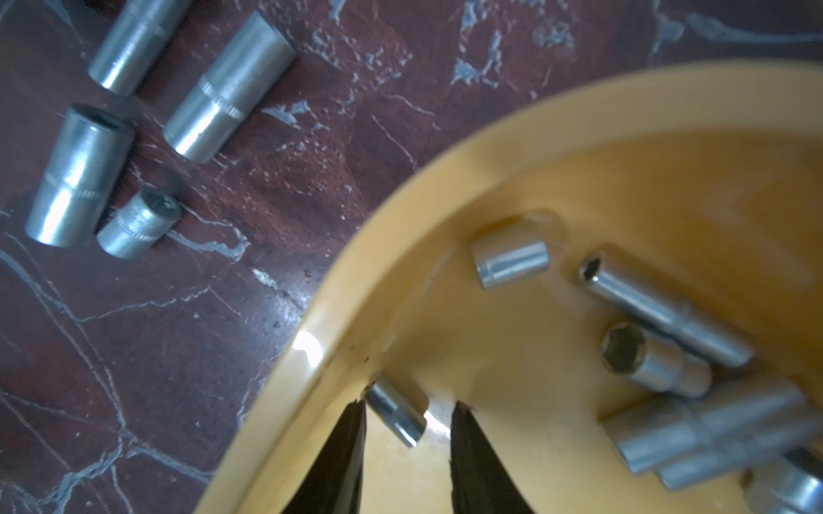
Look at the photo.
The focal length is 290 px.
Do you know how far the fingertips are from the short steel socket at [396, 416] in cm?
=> The short steel socket at [396, 416] sits 0.6 cm from the gripper's fingertips.
